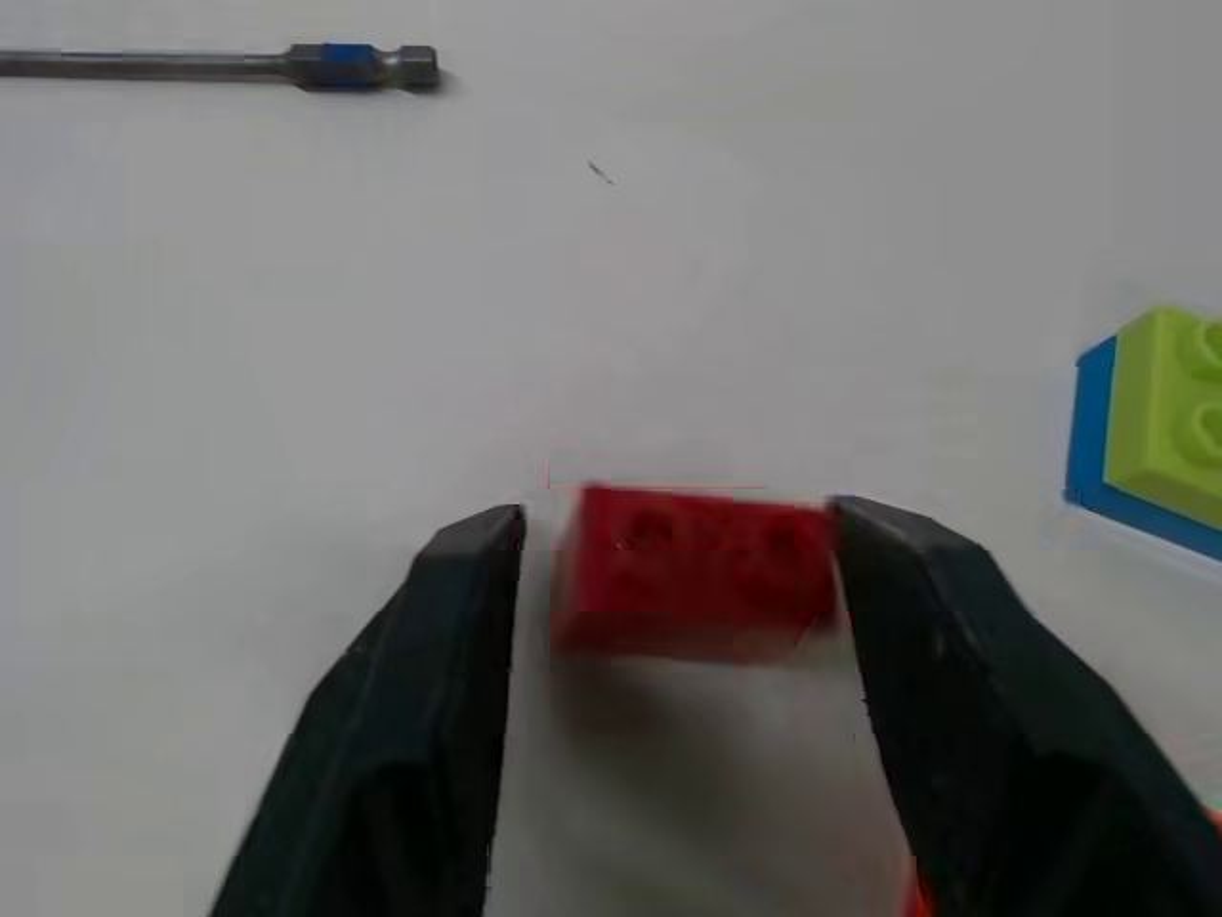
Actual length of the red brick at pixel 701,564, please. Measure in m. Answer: It's 0.034 m long.
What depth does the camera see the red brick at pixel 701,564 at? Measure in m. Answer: 0.094 m, roughly.
